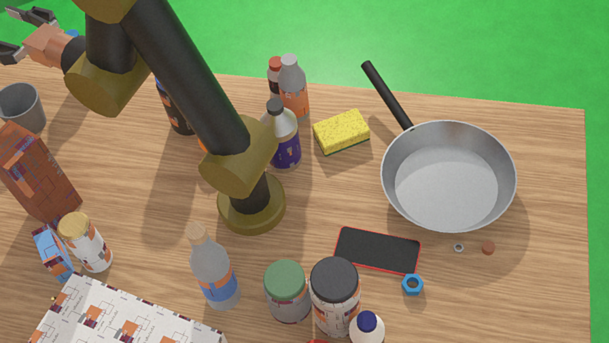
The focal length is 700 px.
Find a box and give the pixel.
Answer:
(35, 175)

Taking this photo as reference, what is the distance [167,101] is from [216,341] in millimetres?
461

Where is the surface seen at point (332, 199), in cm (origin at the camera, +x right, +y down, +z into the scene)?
(5.2, 5.1, 128.2)

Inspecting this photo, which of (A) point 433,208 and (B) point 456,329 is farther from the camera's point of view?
(A) point 433,208

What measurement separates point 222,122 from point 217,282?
0.250m

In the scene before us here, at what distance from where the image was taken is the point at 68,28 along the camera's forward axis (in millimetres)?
2510

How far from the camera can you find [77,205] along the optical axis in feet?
4.314

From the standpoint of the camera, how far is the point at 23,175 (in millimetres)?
1155

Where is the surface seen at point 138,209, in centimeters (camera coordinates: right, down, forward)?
(-31.1, 7.1, 130.4)

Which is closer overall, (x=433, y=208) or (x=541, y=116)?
(x=433, y=208)

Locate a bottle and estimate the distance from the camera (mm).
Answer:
[212, 269], 1056 mm

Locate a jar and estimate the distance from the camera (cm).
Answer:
(335,295), 101.3 cm

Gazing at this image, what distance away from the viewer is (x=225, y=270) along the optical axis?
1.080m

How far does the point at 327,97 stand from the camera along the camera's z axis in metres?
1.415

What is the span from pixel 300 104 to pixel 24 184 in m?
0.516

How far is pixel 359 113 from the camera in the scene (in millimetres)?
1346

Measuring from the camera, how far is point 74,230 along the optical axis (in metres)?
1.133

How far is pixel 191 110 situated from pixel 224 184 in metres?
0.160

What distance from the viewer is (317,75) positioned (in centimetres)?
229.3

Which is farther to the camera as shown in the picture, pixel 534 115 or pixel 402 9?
pixel 402 9
